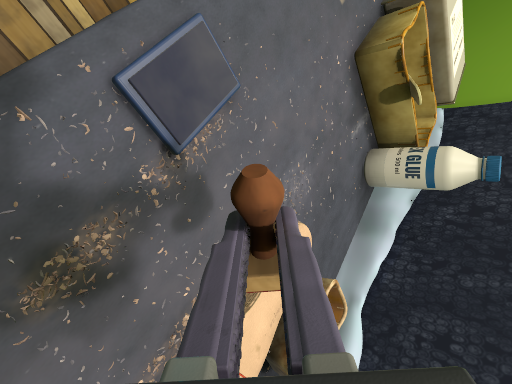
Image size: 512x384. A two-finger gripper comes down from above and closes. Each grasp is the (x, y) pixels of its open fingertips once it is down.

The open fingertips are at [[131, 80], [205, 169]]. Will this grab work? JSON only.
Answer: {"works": false, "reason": "finger_hits_object"}

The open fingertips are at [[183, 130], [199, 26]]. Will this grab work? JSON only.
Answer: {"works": false, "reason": "too_narrow"}

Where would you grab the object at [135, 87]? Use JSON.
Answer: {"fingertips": [[148, 29], [215, 128]]}

